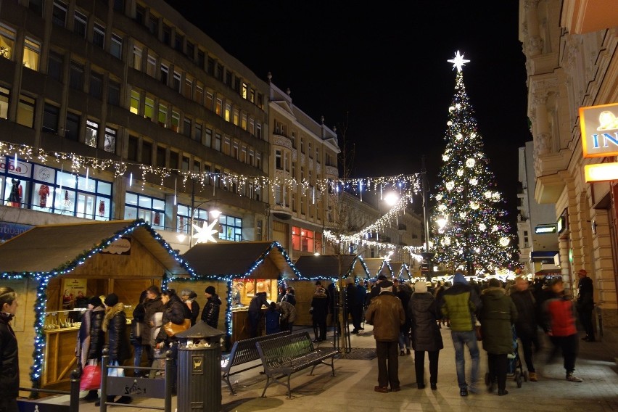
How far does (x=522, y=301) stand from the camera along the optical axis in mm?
9672

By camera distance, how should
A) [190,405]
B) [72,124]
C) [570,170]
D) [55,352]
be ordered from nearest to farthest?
1. [190,405]
2. [55,352]
3. [570,170]
4. [72,124]

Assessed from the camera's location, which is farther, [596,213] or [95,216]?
[95,216]

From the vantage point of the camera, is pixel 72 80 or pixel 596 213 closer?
pixel 596 213

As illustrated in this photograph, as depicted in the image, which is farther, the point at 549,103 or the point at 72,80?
the point at 72,80

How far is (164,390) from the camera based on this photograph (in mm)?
5789

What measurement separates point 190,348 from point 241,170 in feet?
115

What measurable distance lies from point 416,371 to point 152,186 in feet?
84.4

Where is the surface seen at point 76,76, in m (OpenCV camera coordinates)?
(-12.39, -6.90, 26.91)

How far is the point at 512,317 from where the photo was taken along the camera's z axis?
846 centimetres

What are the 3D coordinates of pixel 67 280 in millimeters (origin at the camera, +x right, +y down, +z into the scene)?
(-7228, 2221, 15086)

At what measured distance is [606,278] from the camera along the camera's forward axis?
14.8m

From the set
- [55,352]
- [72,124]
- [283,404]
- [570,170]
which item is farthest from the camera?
[72,124]

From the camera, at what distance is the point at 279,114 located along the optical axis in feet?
159

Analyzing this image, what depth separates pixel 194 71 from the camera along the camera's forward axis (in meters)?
36.9

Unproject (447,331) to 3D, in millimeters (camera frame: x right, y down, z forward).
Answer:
(5256, 4759, 19203)

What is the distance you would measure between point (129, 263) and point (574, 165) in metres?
14.9

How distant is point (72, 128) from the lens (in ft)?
86.3

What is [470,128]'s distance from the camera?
37.7 meters

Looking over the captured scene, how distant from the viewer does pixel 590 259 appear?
17.9m

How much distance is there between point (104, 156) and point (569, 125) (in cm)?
2302

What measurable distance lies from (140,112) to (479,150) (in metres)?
24.2

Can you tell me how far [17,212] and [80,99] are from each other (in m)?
7.31
